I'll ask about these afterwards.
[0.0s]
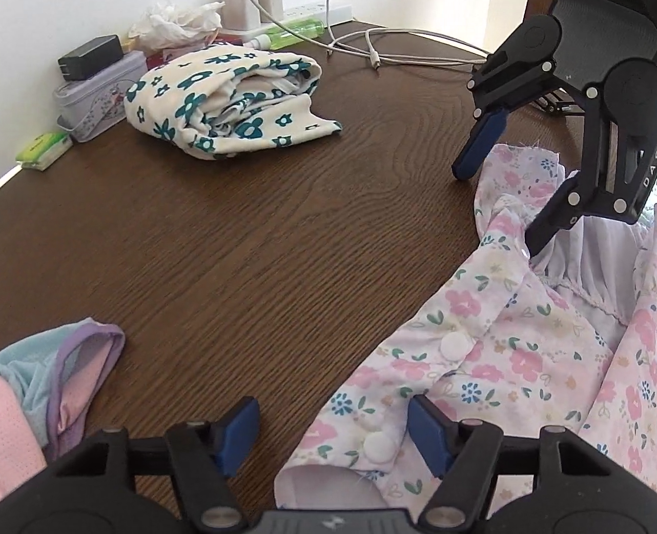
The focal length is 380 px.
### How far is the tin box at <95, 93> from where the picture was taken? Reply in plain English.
Approximately 0.311 m.

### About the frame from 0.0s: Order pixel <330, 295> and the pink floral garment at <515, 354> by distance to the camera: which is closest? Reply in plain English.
The pink floral garment at <515, 354>.

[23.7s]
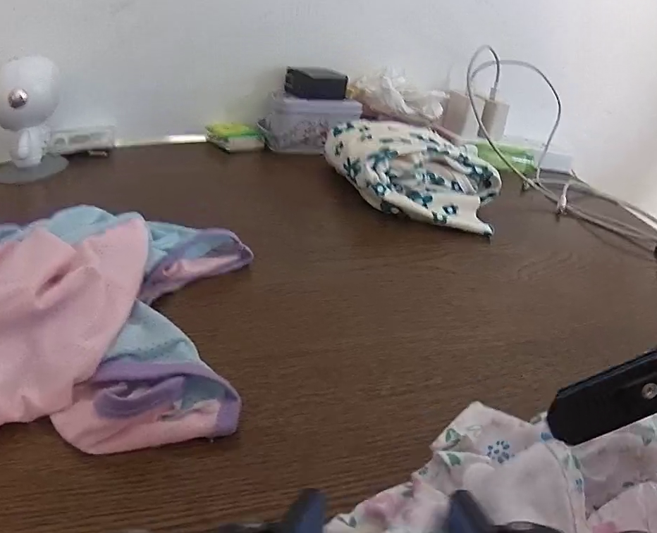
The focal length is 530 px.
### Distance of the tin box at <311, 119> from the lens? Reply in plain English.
Roughly 0.591 m.

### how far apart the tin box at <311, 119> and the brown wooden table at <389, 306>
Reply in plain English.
0.330 m

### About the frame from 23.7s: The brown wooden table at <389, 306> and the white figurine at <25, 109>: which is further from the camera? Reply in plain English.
Farther: the white figurine

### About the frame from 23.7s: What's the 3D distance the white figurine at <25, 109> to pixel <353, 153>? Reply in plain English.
roughly 0.336 m

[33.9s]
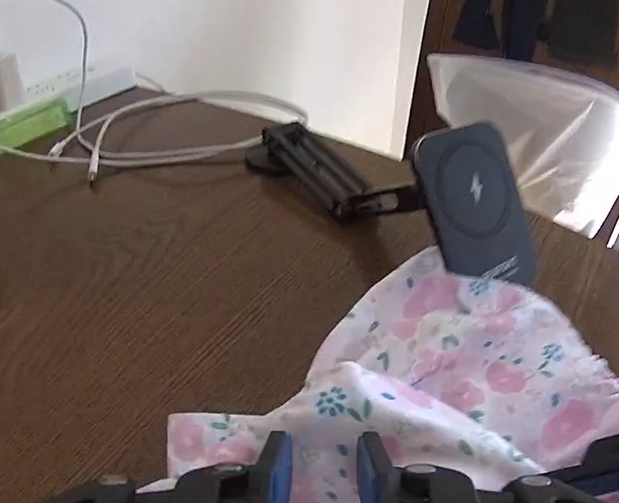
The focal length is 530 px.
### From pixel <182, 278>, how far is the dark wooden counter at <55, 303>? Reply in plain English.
My estimate is 0.077 m.

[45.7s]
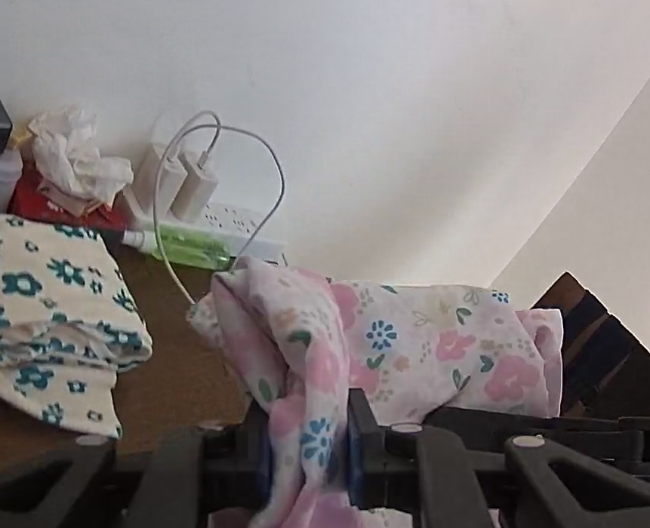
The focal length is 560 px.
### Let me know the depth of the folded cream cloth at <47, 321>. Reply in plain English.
About 0.330 m from the camera.

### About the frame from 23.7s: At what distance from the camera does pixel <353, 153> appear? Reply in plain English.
I'd estimate 0.487 m.

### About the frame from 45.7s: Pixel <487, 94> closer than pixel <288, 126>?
No.

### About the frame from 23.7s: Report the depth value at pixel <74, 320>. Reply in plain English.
About 0.240 m.

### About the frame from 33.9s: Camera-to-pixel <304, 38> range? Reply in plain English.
0.881 m.

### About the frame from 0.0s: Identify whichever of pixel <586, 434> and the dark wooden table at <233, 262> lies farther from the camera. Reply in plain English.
The dark wooden table at <233, 262> is farther.

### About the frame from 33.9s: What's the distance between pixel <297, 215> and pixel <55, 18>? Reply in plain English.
The distance is about 0.408 m.

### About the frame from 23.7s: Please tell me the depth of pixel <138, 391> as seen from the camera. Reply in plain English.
That's 0.228 m.

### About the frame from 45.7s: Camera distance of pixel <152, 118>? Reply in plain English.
0.553 m.

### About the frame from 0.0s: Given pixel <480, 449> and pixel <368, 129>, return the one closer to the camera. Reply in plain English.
Pixel <480, 449> is closest.

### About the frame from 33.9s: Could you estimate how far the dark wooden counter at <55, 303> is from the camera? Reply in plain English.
Close to 0.280 m.

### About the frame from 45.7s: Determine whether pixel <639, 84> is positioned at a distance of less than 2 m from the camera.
Yes.

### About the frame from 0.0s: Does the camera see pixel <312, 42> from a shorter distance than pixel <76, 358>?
No.

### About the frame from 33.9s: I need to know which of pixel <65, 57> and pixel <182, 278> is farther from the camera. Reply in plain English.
It would be pixel <65, 57>.

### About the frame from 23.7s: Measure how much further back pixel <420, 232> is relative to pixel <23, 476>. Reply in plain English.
It's 0.257 m farther away.

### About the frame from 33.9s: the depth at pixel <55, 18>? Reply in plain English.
Its depth is about 0.514 m.

